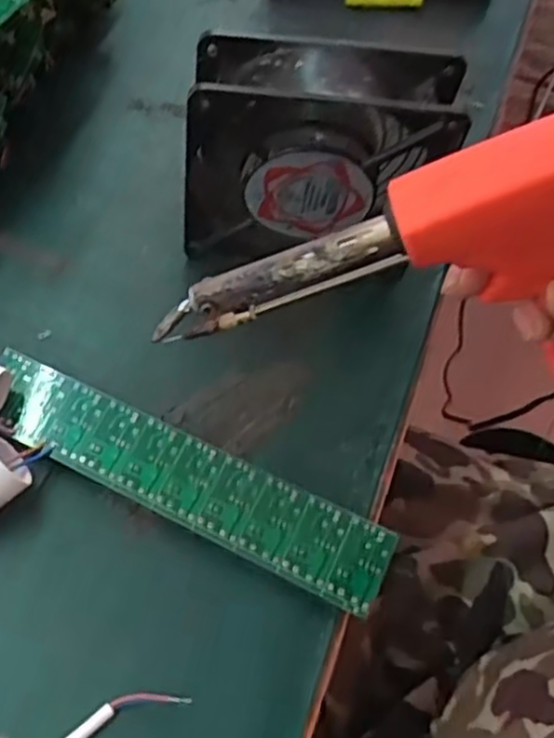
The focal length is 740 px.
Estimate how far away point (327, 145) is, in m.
0.35
